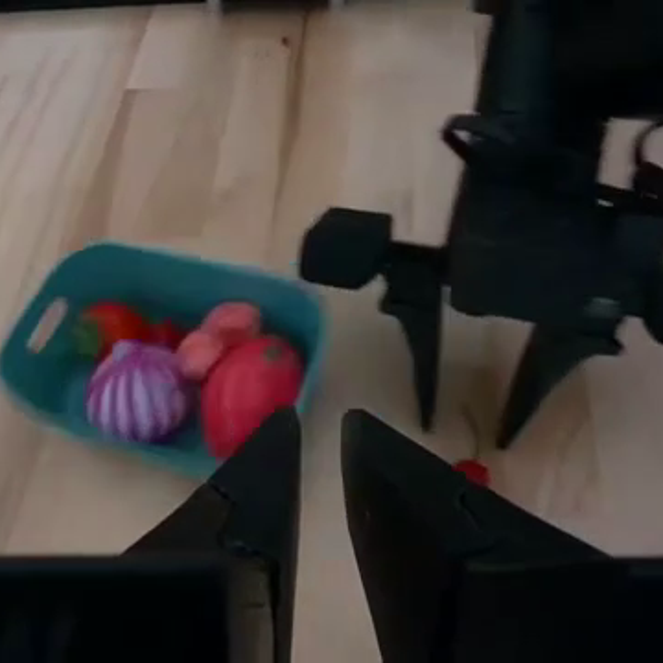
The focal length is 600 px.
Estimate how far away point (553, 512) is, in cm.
29.1
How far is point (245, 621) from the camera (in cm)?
3.9
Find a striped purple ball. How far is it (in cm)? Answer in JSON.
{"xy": [139, 393], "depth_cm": 30.3}
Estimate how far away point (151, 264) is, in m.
0.340
